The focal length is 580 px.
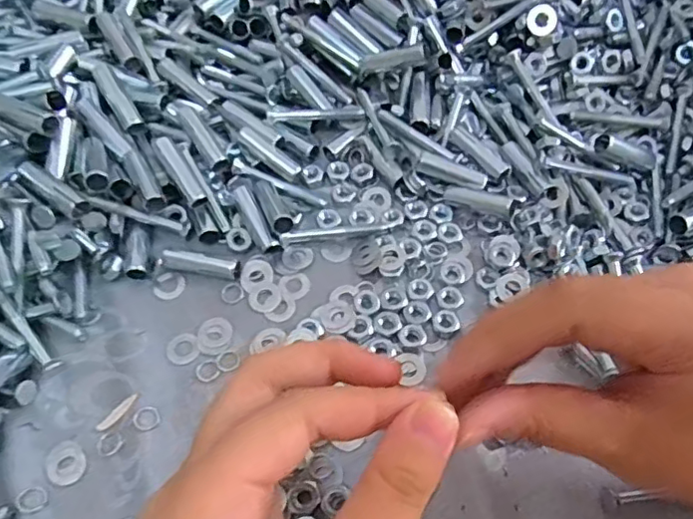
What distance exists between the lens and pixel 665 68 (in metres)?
0.35

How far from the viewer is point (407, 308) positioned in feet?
0.95

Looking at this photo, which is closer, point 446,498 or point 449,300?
point 446,498

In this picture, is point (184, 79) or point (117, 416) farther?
point (184, 79)

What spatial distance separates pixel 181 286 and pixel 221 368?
0.178 ft

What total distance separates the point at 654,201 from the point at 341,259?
17.4 centimetres

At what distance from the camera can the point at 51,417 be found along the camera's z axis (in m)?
0.28

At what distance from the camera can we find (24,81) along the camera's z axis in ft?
1.09

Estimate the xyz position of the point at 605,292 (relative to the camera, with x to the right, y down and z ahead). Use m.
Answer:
(0.069, 0.009, 0.150)

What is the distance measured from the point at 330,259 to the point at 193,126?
104mm

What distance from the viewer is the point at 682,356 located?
14.4cm

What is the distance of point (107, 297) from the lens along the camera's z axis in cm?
31.0

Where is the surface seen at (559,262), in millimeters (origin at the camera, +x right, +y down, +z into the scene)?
(112, 1, 295)

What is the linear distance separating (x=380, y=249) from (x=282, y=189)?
66mm

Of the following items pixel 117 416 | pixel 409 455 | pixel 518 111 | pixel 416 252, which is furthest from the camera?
pixel 518 111

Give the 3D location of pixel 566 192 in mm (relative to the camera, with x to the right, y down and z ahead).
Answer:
(122, -37, 313)

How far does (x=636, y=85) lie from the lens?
34.1 cm

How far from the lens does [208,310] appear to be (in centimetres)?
30.4

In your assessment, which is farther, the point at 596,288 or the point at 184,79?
the point at 184,79

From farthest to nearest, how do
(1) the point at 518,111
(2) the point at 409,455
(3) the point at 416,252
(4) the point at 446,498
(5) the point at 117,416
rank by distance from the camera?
(1) the point at 518,111 > (3) the point at 416,252 > (5) the point at 117,416 > (4) the point at 446,498 > (2) the point at 409,455

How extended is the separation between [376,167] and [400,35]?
0.288ft

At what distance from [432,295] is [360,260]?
0.142 feet

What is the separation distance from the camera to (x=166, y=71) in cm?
36.1
